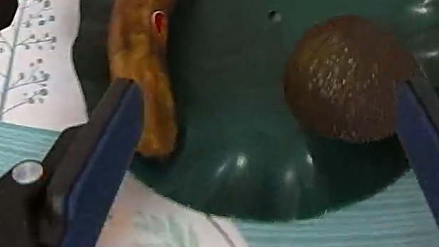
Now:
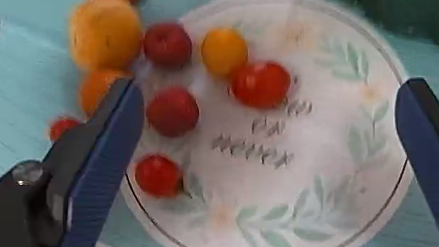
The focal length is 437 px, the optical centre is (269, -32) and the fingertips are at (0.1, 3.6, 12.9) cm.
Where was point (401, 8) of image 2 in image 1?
[218, 177]
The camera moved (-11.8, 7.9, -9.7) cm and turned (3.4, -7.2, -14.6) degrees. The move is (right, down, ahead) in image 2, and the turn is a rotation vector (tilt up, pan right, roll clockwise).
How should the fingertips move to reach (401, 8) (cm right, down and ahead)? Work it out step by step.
Same point in image 1: (218, 177)
Lens distortion: large, but it mostly cancels out here
Corrected for the turn = (218, 177) rotated by (-3.4, 7.2, 14.6) degrees = (217, 193)
Parallax in y = 193 − 8 = 185 px
Pixels from centre = 193 − (-32) = 225 px
Depth = (focal length × move down − pixels from centre × move ahead) ÷ parallax = (437 × 7.9 − 225 × (-9.7)) ÷ 185 = (3452.3 − (-2182.5)) ÷ 185 = 5634.8 ÷ 185 = 30.5 cm
Right of the camera ≈ 9.5 cm
Down from the camera ≈ 2.9 cm
Offset = (right, down, depth) − fingertips = (9.5, 2.9, 30.5) − (0.1, 3.6, 12.9) = (9.4, -0.7, 17.6) cm
Would closing now pinch that exact spot? no
